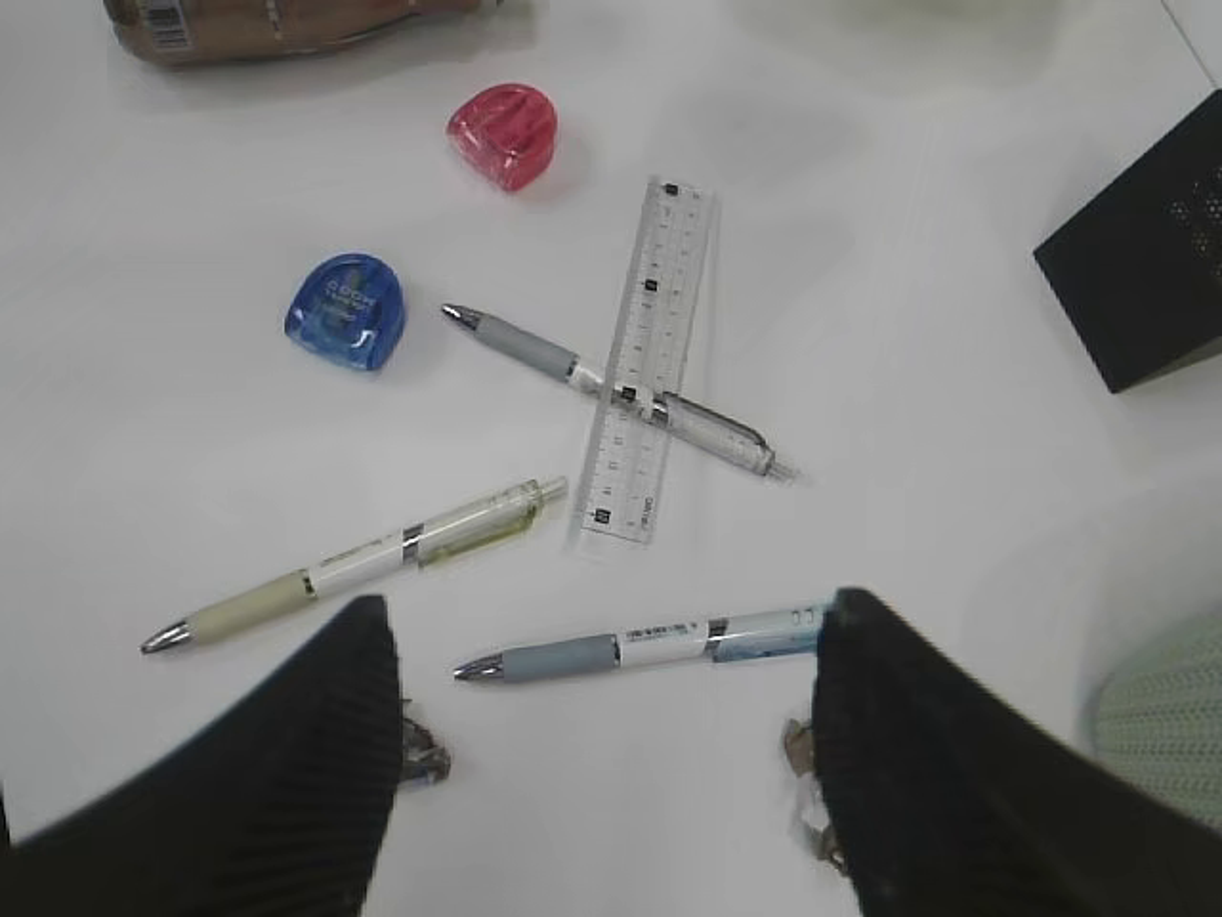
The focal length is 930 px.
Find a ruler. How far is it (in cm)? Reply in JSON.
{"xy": [625, 453], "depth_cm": 35.3}
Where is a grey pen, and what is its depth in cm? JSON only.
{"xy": [711, 430], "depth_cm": 35.4}
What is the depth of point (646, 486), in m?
0.35
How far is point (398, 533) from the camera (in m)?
0.33
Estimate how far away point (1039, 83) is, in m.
0.45
